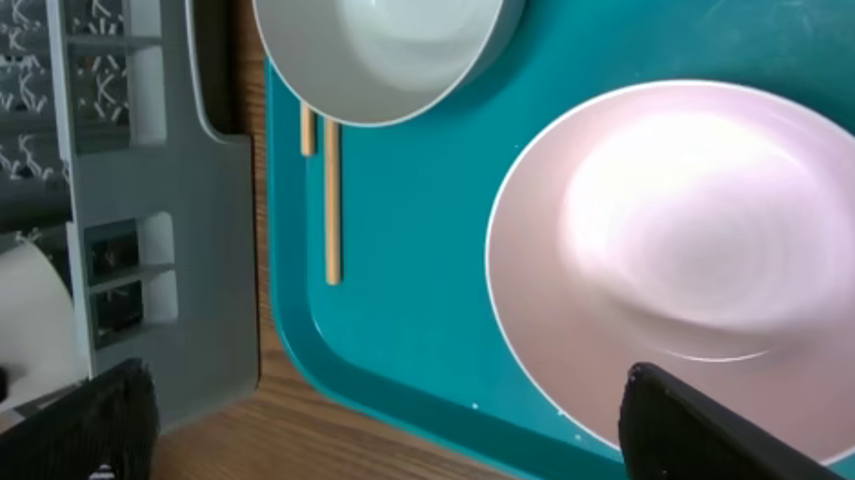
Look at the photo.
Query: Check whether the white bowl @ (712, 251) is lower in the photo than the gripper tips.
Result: No.
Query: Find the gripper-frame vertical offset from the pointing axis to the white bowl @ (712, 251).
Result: Down 3.7cm.
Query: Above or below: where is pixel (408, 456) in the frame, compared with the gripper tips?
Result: Below.
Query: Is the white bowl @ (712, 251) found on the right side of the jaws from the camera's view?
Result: Yes.
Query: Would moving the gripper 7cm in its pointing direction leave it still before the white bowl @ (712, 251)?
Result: Yes.
